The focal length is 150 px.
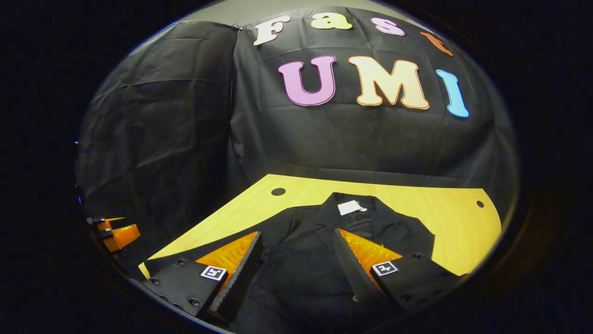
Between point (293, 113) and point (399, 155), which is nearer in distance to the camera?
point (399, 155)

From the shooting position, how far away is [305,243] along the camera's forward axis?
32.0 cm

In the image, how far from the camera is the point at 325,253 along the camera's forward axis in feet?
0.912

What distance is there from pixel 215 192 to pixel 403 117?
109.2 centimetres

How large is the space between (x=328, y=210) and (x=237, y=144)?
736 millimetres

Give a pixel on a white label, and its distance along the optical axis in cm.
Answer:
(350, 208), 42.2 cm

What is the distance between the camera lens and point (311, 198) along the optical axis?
0.507 metres

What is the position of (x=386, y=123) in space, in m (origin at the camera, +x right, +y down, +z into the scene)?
(0.425, -0.300, 0.560)

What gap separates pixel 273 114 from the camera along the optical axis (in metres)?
0.773

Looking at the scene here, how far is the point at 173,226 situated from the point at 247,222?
0.548 metres

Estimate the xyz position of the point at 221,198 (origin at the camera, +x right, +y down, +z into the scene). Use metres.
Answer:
(-0.443, 0.121, 0.868)

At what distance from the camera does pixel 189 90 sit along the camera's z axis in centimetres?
54.6

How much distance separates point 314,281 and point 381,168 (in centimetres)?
67.3

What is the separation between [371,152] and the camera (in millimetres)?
660

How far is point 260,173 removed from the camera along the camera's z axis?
39.21 inches

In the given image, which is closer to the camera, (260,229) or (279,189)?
(260,229)

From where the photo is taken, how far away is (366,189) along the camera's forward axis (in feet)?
1.695

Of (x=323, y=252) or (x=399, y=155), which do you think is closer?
(x=323, y=252)
